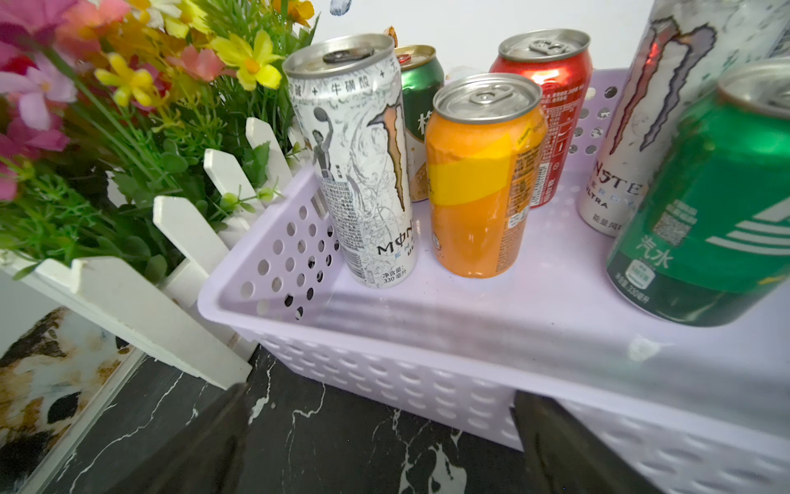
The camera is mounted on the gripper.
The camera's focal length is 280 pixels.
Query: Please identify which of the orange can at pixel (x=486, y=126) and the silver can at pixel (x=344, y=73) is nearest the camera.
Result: silver can
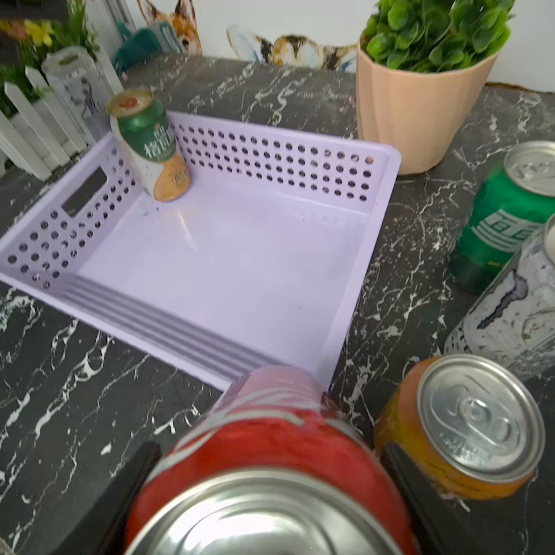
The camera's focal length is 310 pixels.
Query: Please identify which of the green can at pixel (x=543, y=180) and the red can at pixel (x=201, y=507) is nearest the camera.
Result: red can
